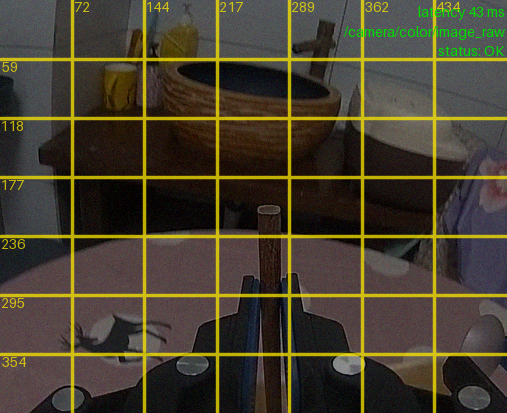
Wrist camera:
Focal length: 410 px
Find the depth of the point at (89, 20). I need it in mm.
786 millimeters
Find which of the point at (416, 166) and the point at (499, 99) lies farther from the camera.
the point at (499, 99)
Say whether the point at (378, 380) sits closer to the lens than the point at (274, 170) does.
yes
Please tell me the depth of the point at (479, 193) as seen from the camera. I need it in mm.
715 millimeters
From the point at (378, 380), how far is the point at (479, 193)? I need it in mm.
774 millimeters
